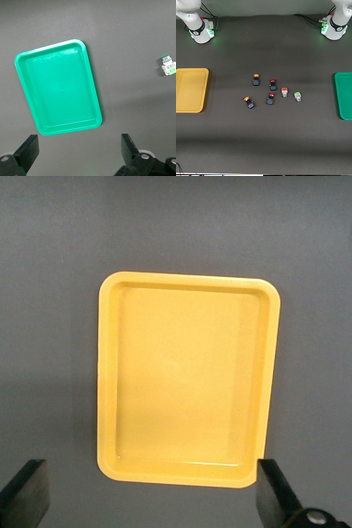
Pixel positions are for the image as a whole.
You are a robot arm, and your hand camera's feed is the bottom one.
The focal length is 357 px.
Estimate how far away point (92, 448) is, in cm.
60.1
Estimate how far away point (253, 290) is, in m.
0.53
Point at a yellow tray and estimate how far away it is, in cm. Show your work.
Pixel: (185, 382)
Edges: (178, 484), (191, 275)
Span in pixels = √((191 − 178)² + (484 − 275)²) = 209 px
Physical span ≈ 33.7 cm
Depth = focal length × physical span ÷ span in pixels = 357 × 33.7 ÷ 209 = 57.6 cm
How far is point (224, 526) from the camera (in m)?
0.62
